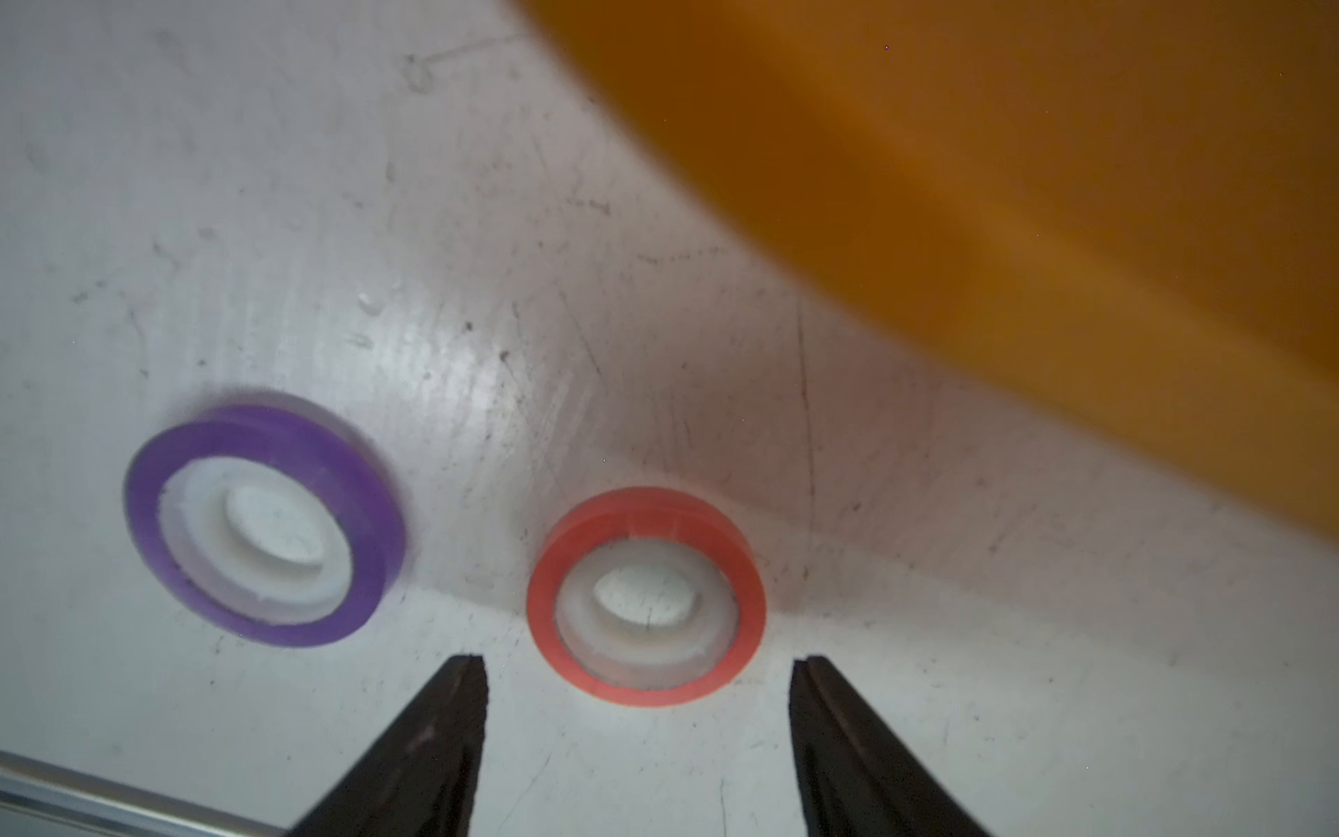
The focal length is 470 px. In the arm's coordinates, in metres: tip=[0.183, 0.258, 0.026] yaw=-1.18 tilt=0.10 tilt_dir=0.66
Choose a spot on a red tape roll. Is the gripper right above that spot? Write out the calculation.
Red tape roll: at (630, 513)
Spot straight below the gripper: (657, 619)
Error right in the image ≈ -0.006 m
Error up in the image ≈ 0.030 m
Image right, in the arm's axes = (cos(yaw), sin(yaw)) = (cos(-1.18), sin(-1.18)) = (0.381, -0.925)
Image up, in the arm's axes = (-sin(yaw), cos(yaw)) = (0.925, 0.381)
Move = error right × image right + error up × image up = -0.006 × (0.381, -0.925) + 0.030 × (0.925, 0.381) = (0.025, 0.017) m
New position = tip + move = (0.183, 0.258) + (0.025, 0.017) = (0.208, 0.275) m
Distance to move = √(0.025² + 0.017²) = 0.030 m
Lined up (within 0.02 m)? 0.030 ≥ 0.02, so no
